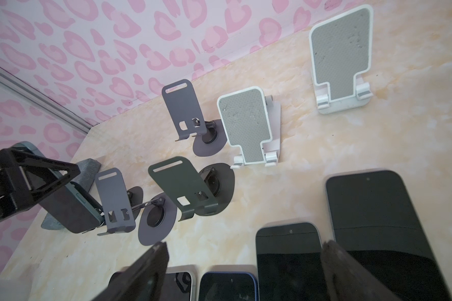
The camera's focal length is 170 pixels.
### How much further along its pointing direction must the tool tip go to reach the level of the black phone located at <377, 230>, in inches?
2.0

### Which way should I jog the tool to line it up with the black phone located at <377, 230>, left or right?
right

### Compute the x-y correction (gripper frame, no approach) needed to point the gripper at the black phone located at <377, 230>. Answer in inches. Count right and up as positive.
[5.0, -1.8]

